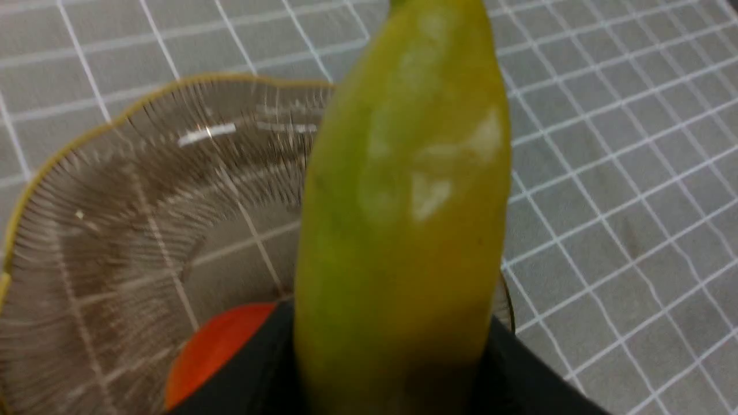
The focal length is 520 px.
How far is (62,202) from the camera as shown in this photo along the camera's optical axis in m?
0.255

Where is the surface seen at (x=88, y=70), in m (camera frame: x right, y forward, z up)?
(-0.166, 0.307, 0.084)

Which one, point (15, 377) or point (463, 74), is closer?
point (463, 74)

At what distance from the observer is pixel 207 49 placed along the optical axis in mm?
342

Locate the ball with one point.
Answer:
[213,352]

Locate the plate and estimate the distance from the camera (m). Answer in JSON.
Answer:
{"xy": [115, 189], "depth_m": 0.266}

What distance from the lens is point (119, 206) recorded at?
268mm

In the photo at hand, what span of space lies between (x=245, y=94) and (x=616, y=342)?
0.291 meters

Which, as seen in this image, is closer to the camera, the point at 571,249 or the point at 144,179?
the point at 144,179

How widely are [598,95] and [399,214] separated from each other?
444 mm

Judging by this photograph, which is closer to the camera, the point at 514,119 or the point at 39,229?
the point at 39,229

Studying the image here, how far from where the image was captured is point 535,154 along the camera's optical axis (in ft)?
1.330

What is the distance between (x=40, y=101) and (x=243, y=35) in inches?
5.20

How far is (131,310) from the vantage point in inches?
10.23

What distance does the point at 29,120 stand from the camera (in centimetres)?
28.3

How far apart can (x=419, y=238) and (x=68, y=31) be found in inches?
12.66

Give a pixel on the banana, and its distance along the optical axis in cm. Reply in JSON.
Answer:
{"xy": [404, 219], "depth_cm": 7.8}

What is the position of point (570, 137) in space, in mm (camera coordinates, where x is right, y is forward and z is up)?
(163, 427, 63)

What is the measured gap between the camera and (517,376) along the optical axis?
85mm

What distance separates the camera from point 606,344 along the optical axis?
1.157ft
